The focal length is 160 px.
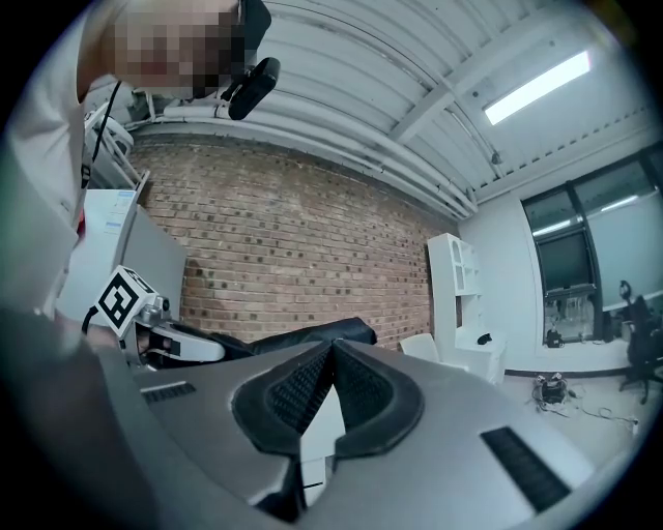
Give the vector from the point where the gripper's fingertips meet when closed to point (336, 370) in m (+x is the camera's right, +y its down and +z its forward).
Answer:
(0.009, 0.021, -0.009)

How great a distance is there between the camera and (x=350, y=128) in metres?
1.004

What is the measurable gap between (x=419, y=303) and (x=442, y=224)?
56.82 inches

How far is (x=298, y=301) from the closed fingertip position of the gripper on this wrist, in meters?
0.940

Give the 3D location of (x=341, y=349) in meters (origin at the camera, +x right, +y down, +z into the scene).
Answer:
(0.005, 0.056, 0.095)

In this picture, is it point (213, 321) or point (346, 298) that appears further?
point (346, 298)

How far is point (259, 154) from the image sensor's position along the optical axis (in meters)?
1.074

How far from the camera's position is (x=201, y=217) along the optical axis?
0.820m

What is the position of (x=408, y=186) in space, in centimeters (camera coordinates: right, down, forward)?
(88.6, -92.0, 164.3)

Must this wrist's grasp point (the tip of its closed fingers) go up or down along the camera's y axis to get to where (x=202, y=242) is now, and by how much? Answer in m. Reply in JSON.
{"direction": "up", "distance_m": 0.187}

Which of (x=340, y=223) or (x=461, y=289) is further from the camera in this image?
(x=461, y=289)

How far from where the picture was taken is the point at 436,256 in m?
1.539

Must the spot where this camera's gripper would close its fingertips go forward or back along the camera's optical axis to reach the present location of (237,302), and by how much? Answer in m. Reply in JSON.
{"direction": "forward", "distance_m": 0.732}

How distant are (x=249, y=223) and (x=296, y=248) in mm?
369

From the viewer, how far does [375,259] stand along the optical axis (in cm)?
134.7

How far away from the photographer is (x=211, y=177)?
0.882m

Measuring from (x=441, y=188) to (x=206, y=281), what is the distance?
8.494ft

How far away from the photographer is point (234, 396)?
0.143 feet

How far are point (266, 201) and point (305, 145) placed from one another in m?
0.702

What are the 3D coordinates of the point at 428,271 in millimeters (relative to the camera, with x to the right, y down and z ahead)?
(1107, 88, 1672)

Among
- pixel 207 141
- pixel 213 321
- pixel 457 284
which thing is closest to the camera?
pixel 213 321

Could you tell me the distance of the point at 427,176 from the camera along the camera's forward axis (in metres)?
1.591

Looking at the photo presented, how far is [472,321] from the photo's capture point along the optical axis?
1.590 meters

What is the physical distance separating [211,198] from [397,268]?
1638 mm

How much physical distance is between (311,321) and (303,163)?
1.309 metres

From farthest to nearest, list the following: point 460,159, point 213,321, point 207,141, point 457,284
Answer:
1. point 460,159
2. point 457,284
3. point 207,141
4. point 213,321

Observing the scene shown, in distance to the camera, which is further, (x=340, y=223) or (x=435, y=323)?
(x=435, y=323)
